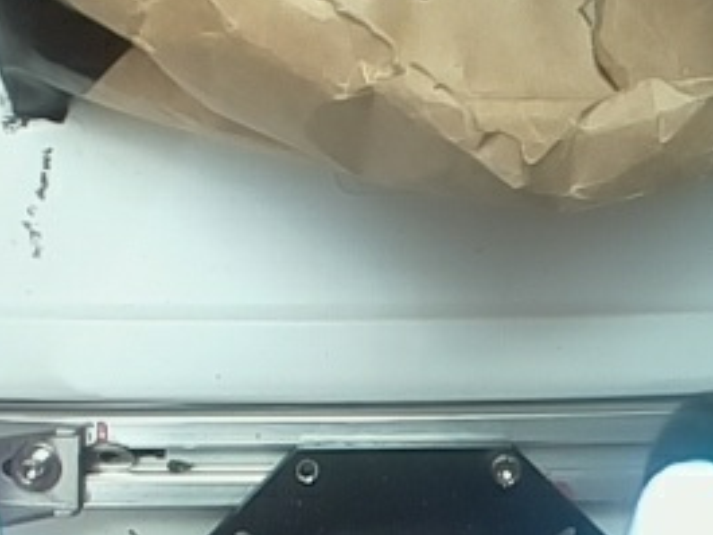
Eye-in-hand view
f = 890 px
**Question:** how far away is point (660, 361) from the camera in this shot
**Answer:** Roughly 0.297 meters.

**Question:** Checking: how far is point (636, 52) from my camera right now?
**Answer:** 0.293 meters from the camera.

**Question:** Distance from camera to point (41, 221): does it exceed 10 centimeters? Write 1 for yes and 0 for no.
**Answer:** 1

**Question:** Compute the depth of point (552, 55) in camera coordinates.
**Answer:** 0.294 meters.

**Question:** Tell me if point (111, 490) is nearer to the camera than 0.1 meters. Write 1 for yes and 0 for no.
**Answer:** 0

